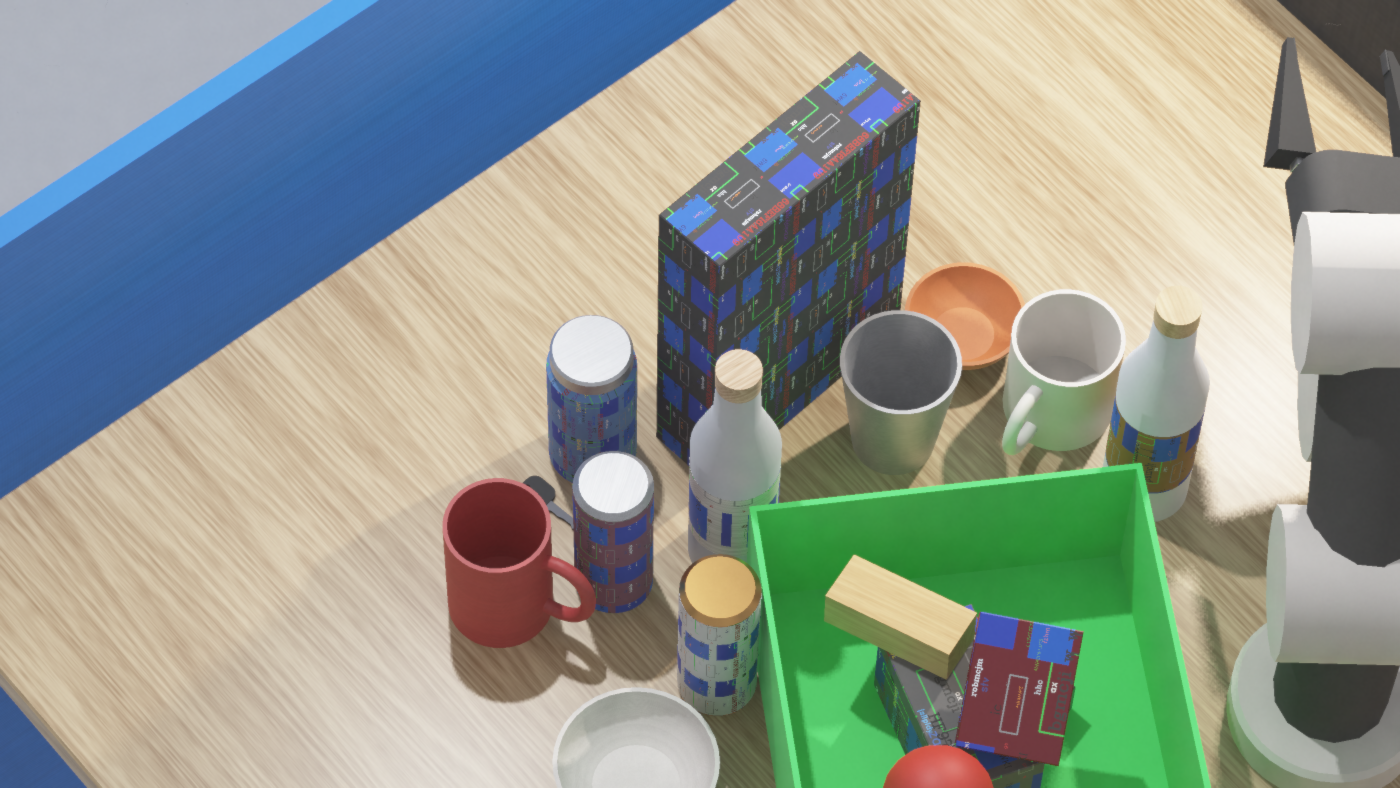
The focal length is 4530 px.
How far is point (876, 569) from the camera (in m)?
2.952
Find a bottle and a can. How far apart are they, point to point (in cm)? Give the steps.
Bottle: at (731, 460), depth ≈ 292.8 cm
Can: at (718, 634), depth ≈ 290.4 cm
Difference in the image plane ≈ 11.2 cm
Depth difference = 292.8 - 290.4 = 2.4 cm
Straight-line distance = √(difference in the image plane² + depth difference²) = √(11.2² + 2.4²) = 11.5 cm
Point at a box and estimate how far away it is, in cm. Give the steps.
Location: (1018, 688)
Edges: (1006, 755), (1031, 621)
Apparent size = √((1031 - 1006)² + (755 - 621)²) = 136 px
Actual size ≈ 8.6 cm
Depth = focal length × actual size / apparent size = 4530 × 8.6 / 136 = 286.5 cm
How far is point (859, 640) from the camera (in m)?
3.034
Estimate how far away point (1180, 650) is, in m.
2.901
